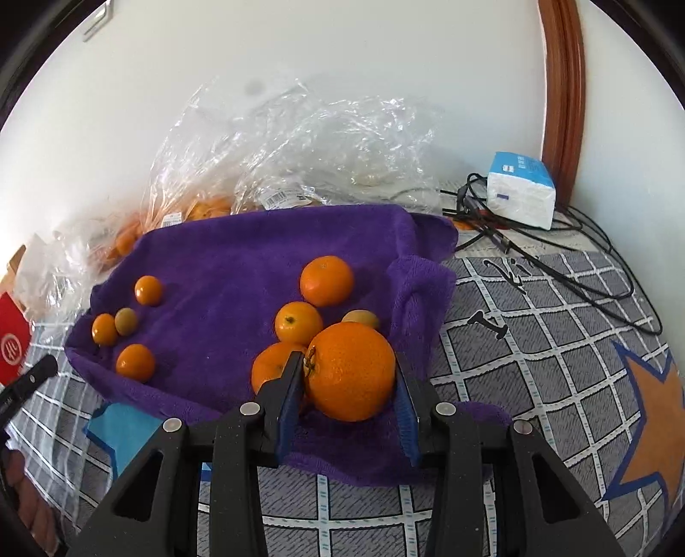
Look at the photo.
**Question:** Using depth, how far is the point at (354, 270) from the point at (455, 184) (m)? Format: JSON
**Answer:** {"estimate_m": 0.243}

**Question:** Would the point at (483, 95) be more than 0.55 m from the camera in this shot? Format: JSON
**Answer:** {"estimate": false}

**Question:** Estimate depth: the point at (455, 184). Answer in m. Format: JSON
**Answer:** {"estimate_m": 0.346}

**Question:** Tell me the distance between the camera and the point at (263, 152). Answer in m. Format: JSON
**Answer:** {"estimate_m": 0.313}

